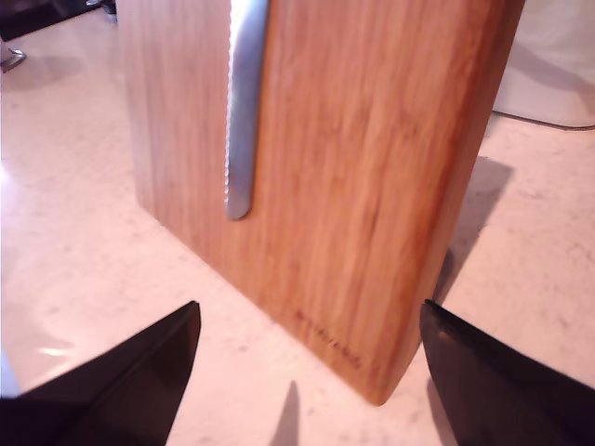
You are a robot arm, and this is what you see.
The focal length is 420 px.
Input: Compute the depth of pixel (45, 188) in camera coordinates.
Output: approximately 444 millimeters
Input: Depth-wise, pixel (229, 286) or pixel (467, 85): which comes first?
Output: pixel (467, 85)
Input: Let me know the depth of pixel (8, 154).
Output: approximately 513 millimeters
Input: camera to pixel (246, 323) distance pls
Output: approximately 281 millimeters
